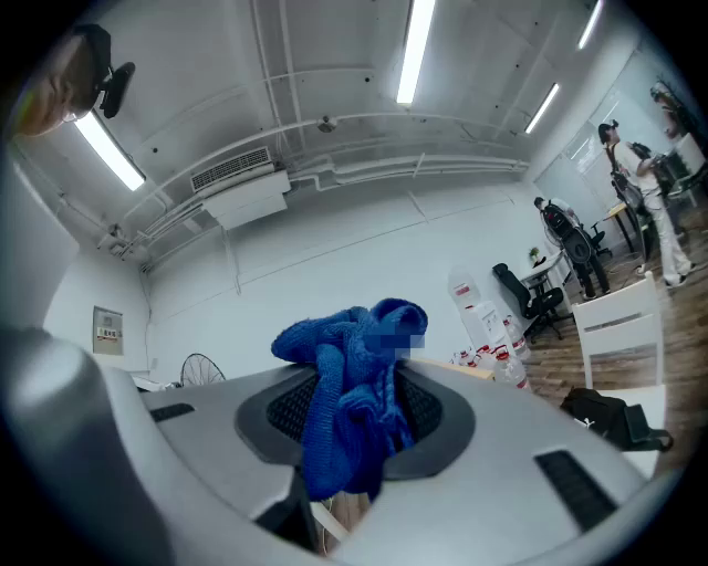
Input: In the actual world, the soft blue cloth at (342, 376) is how far from pixel (448, 229)? A rough figure will do. Tell me briefly.
Output: Approximately 2.7 m.
Input: Estimate the distance that separates pixel (355, 252) and pixel (248, 366). A rough figure will do. Tell me briefly.
Output: Estimated: 1.8 m.
Input: How much distance lies between pixel (385, 431) and pixel (441, 187), point to point? A rough figure will do. Tell me briefly.
Output: Roughly 3.4 m.
Input: How far is pixel (448, 229) from me, looking through this camera? A rough figure will do. Answer in a sentence.
Output: It's about 2.2 m away.
Input: distance from camera to pixel (492, 262)? A rough figure will do. Answer in a sentence.
Output: Its depth is about 2.1 m.
Input: How far is pixel (355, 252) from me, looking through this camera? A rough figure will do. Tell me briefly.
Output: 2.1 m, roughly.
Input: Judging from the image, how far is pixel (492, 262) from pixel (339, 197)? A rough figure will do. Tell me briefly.
Output: roughly 2.5 m
